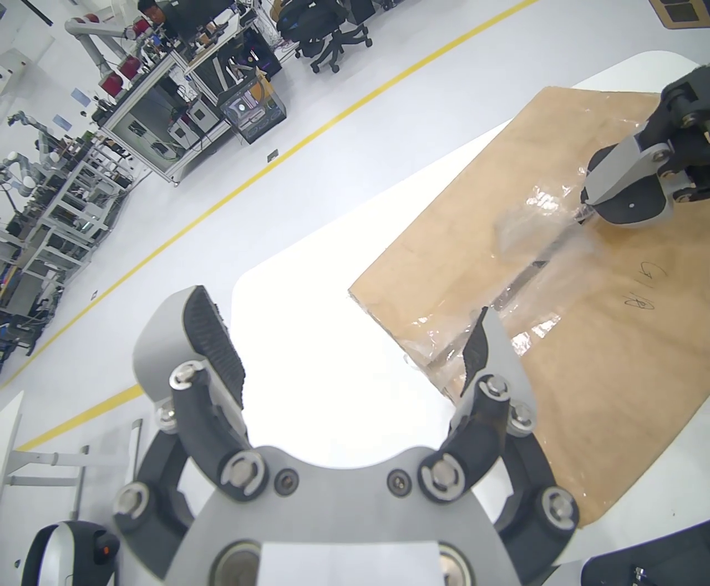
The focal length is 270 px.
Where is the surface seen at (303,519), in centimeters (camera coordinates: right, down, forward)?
(-0.9, 4.9, 5.6)

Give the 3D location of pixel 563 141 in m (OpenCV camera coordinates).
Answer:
(0.205, -0.145, 0.233)

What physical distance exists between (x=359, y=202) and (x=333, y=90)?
1509mm

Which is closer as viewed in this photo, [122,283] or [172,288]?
[172,288]

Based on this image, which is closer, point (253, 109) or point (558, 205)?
point (558, 205)

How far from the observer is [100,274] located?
3130 mm

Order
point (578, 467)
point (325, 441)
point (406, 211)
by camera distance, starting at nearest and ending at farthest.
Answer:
point (578, 467), point (325, 441), point (406, 211)

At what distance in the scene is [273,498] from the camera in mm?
59

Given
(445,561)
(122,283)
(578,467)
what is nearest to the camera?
(445,561)

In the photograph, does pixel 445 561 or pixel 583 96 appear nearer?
pixel 445 561

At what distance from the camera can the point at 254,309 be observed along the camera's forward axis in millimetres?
588

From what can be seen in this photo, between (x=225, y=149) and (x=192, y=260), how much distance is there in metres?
1.492

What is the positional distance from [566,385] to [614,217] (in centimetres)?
12.0

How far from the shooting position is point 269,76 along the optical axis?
3238 mm

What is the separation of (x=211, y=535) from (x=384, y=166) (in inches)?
66.67

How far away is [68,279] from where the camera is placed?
12.591ft

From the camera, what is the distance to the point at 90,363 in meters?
2.277

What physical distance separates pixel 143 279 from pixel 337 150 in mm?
2143

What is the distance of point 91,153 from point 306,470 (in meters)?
6.089

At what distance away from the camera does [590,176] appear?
0.184m

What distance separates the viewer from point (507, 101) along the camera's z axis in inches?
51.95

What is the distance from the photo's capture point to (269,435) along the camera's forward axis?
43.6cm

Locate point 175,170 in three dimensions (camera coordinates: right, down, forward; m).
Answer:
(-1.958, -1.446, 2.950)
